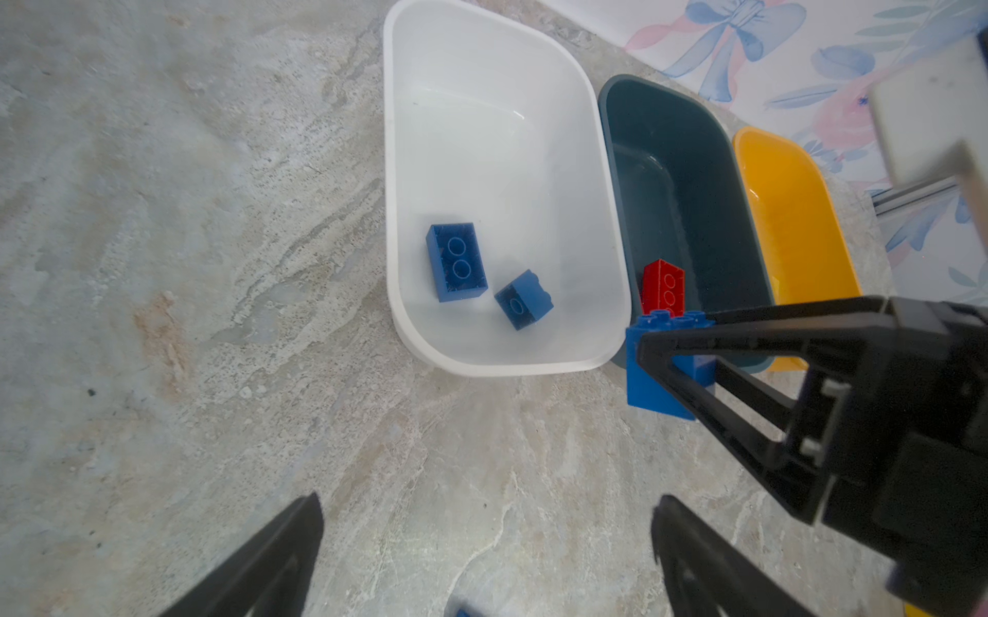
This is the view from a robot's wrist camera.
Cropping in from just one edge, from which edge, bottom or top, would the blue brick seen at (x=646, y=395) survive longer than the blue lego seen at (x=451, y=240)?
top
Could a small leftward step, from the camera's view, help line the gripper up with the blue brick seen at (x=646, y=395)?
no
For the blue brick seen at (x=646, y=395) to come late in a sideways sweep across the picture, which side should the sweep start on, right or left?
left
